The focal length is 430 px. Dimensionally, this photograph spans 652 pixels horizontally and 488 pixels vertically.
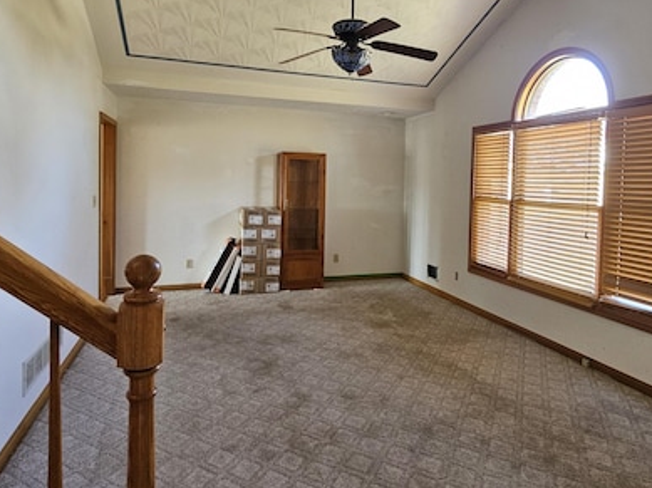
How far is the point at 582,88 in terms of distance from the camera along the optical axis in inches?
137

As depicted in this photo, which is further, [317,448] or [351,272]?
[351,272]

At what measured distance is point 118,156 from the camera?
18.2ft

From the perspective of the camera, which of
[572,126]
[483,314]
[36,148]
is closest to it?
[36,148]

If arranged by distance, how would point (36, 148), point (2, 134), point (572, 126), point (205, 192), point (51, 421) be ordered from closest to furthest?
point (51, 421), point (2, 134), point (36, 148), point (572, 126), point (205, 192)

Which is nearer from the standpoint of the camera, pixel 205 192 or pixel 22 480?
pixel 22 480

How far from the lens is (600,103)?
3280 millimetres

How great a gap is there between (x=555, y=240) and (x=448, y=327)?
139 centimetres

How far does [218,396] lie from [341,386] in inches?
33.4

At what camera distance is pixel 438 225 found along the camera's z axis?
5726 mm

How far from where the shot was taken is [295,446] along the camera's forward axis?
2556 millimetres

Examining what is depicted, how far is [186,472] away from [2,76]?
7.24 ft

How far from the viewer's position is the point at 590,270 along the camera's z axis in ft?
11.5

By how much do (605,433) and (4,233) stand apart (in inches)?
141

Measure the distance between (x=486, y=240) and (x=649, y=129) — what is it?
82.6 inches

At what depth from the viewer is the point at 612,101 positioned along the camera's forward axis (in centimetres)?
312

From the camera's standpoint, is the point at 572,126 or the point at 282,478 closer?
the point at 282,478

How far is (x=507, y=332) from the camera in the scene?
14.2 feet

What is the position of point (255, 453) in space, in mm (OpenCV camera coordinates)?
(-368, 1110, 2502)

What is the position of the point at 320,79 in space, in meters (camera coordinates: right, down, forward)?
(-0.05, -2.04, 5.08)

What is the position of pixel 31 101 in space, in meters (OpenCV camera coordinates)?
(-1.73, -0.86, 2.56)

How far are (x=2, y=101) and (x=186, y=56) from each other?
8.65ft

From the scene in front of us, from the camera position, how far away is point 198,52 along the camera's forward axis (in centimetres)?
444
